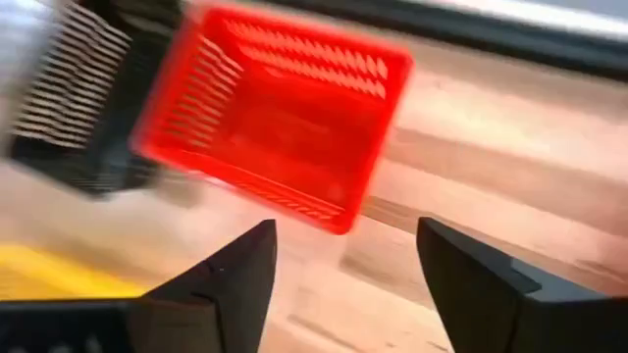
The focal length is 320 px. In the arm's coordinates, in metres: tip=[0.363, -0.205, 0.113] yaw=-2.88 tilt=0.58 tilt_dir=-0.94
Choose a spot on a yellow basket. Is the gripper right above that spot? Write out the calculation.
Yellow basket: at (40, 276)
Where the gripper would land: (373, 233)
Gap right in the picture ≈ -0.275 m
Gap up in the picture ≈ -0.036 m
Picture right, in the arm's axes = (cos(yaw), sin(yaw)) = (cos(-2.88), sin(-2.88)) = (-0.966, -0.259)
Picture up, in the arm's axes = (-sin(yaw), cos(yaw)) = (0.259, -0.966)
Move = gap right · picture right + gap up · picture up = -0.275 · (-0.966, -0.259) + (-0.036) · (0.259, -0.966) = (0.256, 0.106) m
Target = tip + move = (0.363, -0.205) + (0.256, 0.106) = (0.619, -0.099) m
Length of the move = √(0.256² + 0.106²) = 0.277 m
Lined up (within 0.02 m)? 0.277 ≥ 0.02, so no
